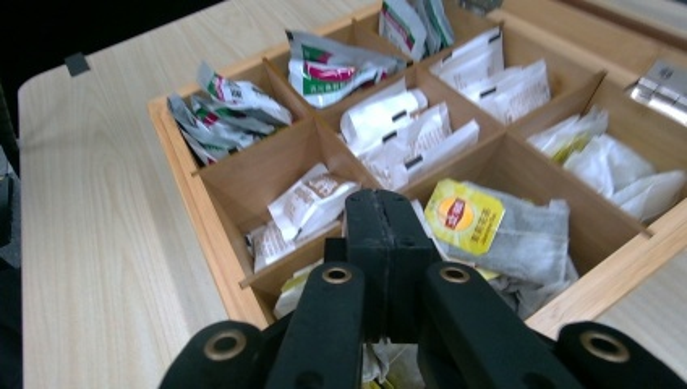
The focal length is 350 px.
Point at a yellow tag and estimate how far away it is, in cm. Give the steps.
Location: (464, 213)
Edge pixels: (429, 203), (495, 230)
Size in pixels = √((495 - 429)² + (230 - 203)²) = 71 px
True size ≈ 3.1 cm
Distance = focal length × true size / size in pixels = 350 × 3.1 / 71 = 15.3 cm
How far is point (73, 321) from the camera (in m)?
0.22
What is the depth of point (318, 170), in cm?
21.6
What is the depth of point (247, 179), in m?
0.20
